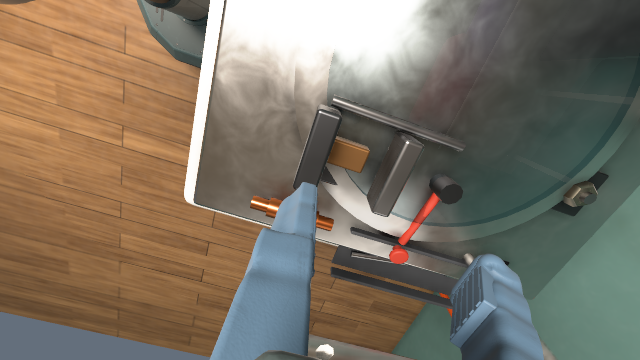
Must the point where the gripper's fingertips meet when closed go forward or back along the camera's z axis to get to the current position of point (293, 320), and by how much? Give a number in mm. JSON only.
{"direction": "back", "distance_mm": 88}

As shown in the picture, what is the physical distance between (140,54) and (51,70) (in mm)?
501

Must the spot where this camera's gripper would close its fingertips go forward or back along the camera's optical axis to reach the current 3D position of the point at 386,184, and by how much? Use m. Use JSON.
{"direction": "forward", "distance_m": 0.205}

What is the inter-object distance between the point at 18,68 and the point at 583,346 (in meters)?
2.934

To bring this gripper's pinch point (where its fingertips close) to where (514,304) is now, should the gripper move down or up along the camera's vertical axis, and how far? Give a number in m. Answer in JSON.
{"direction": "down", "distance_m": 0.035}

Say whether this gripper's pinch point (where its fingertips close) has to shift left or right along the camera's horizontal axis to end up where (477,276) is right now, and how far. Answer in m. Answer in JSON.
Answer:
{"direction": "right", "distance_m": 0.082}

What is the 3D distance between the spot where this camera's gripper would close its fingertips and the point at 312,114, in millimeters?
265

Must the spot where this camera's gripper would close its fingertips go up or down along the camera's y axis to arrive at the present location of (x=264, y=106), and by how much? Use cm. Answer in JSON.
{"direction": "up", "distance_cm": 13.7}

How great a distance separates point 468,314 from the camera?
11.0 centimetres

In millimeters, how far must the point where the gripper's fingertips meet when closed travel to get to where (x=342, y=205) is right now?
313

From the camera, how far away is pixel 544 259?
52.6 centimetres

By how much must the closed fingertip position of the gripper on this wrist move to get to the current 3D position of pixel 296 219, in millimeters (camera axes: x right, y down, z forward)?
(-4, -1, -44)

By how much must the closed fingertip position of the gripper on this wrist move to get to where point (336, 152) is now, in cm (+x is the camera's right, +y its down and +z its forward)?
(3.0, -5.9, 23.0)

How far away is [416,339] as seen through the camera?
1.942 metres

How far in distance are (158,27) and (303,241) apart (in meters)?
1.366

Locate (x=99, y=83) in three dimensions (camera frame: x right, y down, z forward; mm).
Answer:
(-1184, -518, 1348)

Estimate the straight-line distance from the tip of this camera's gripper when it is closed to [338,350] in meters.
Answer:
0.178

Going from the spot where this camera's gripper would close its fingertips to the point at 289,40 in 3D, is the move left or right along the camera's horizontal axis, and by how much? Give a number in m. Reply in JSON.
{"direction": "left", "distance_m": 0.040}

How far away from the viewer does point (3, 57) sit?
1303 mm

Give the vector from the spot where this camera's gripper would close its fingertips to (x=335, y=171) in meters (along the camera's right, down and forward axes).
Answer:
(0.032, -0.032, 0.273)
